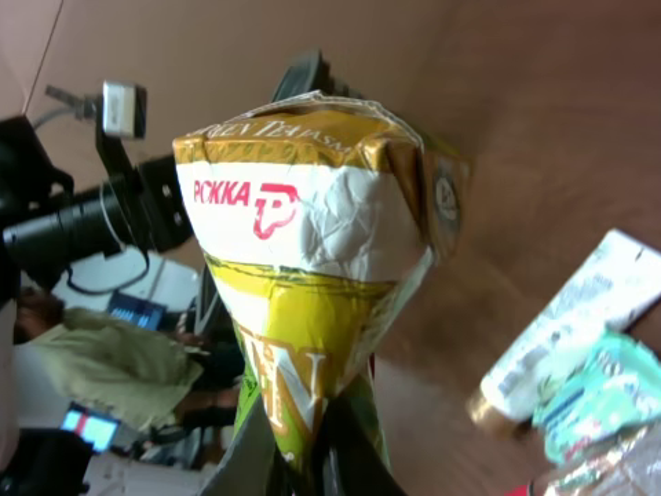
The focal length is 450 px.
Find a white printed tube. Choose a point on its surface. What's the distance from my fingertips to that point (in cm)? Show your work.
Where the fingertips would meet: pixel (300, 410), depth ≈ 9.5 cm
White printed tube: pixel (628, 274), depth ≈ 37.6 cm
Forward = object depth - fingertip depth = 37.6 - 9.5 = 28.1 cm
Right of the fingertips ≈ 27.8 cm
Down from the fingertips ≈ -1.0 cm
Total distance = √(forward² + right² + down²) = √(28.1² + 27.8² + (-1.0)²) = 39.5 cm
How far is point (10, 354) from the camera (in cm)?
40.5
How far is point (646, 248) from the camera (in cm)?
38.2
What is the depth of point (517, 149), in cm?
58.0
